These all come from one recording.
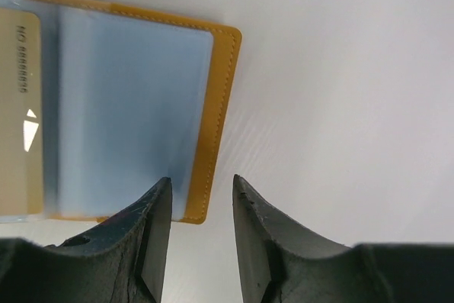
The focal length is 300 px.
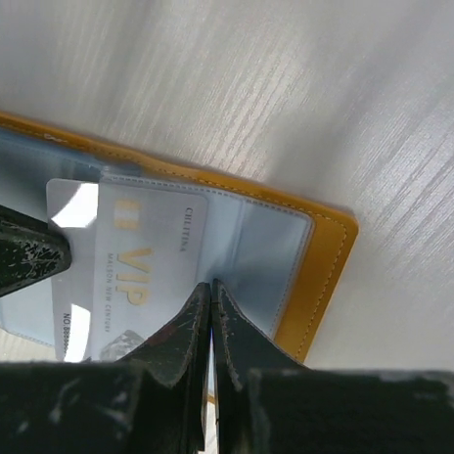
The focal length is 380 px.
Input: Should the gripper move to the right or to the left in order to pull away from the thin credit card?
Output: right
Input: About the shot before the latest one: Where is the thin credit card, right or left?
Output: left
